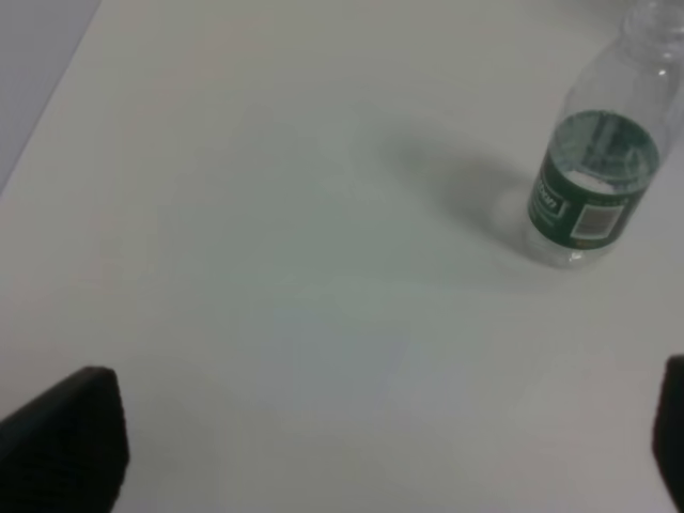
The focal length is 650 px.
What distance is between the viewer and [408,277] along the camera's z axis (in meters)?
0.436

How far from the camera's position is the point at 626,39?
31.8 cm

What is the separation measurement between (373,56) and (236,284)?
0.851ft

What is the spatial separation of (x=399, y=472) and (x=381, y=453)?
14 mm

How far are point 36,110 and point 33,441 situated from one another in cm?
50.1

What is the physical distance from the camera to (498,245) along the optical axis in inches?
17.73

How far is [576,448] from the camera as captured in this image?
365 mm

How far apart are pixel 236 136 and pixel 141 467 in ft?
0.875

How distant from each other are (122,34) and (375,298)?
1.206 ft

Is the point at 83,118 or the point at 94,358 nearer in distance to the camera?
the point at 94,358

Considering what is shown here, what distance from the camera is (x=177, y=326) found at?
41.8 centimetres

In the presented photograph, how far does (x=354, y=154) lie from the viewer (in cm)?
50.6

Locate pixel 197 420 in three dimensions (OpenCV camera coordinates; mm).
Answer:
(-88, 93, 379)

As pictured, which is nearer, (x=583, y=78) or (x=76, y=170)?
(x=583, y=78)

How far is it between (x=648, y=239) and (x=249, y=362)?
284 mm

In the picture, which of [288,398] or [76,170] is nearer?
[288,398]

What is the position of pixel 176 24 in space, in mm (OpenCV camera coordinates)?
(-160, -220, 610)

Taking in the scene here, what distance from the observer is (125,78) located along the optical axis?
0.565 m

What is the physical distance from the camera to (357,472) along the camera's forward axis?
1.176 ft

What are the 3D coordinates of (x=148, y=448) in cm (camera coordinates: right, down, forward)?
(-11.3, 10.7, 37.0)

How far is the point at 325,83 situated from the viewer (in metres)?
0.554
